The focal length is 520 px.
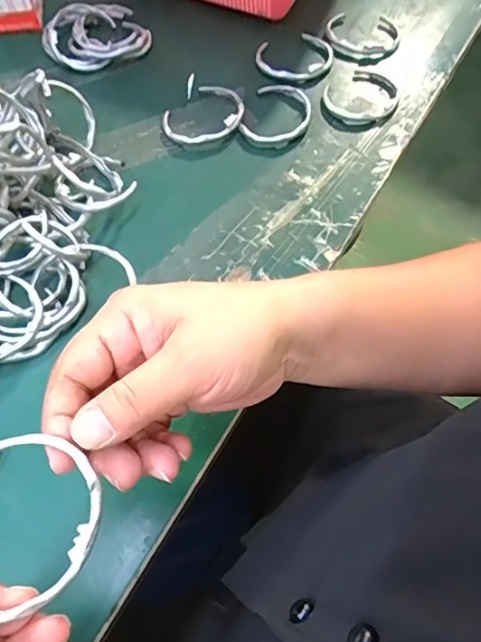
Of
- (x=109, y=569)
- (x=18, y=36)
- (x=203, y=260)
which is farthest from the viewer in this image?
(x=18, y=36)

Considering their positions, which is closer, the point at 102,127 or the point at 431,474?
the point at 431,474

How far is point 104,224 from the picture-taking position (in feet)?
1.199

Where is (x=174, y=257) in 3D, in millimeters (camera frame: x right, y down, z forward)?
(-45, -44, 354)

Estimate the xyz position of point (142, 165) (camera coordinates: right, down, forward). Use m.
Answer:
(-0.074, -0.117, 0.388)

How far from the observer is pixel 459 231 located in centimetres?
131.6

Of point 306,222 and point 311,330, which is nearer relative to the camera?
point 311,330

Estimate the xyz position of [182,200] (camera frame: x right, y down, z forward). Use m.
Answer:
(-0.042, -0.087, 0.373)

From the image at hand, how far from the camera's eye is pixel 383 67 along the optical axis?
17.31 inches

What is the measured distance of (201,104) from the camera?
41.7 centimetres

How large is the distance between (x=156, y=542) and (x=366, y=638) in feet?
0.432

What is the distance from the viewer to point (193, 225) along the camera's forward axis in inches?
14.43

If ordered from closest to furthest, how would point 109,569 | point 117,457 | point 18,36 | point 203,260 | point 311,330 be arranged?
point 117,457, point 311,330, point 109,569, point 203,260, point 18,36

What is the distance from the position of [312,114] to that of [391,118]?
0.211 ft

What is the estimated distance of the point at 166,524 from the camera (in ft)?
0.910

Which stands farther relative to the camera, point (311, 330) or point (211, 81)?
point (211, 81)

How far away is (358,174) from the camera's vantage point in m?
0.392

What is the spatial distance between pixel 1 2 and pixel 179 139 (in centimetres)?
20.1

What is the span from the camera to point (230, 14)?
1.542 ft

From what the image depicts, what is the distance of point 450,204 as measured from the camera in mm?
1323

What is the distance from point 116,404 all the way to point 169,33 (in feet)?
1.262
